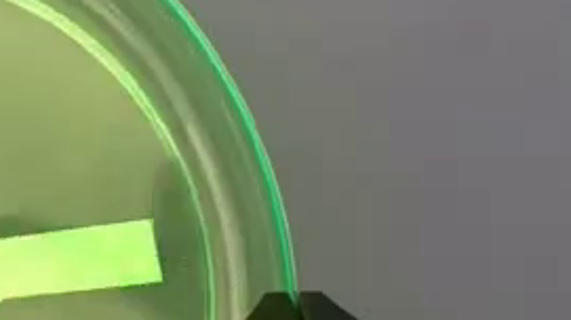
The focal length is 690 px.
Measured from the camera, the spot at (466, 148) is 0.12m away.
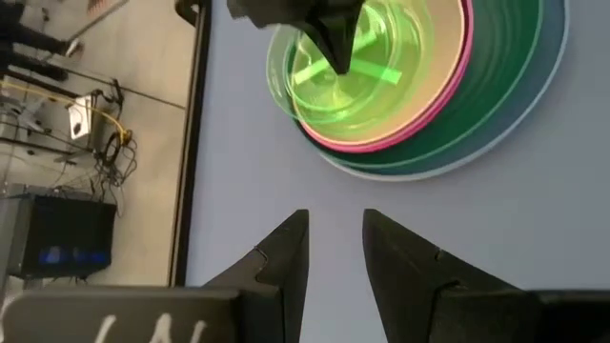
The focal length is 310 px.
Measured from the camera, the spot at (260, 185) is 0.41m away.
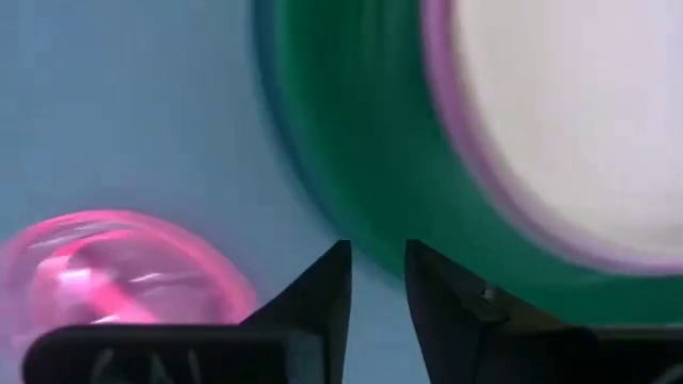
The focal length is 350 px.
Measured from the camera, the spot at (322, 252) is 0.19m away.
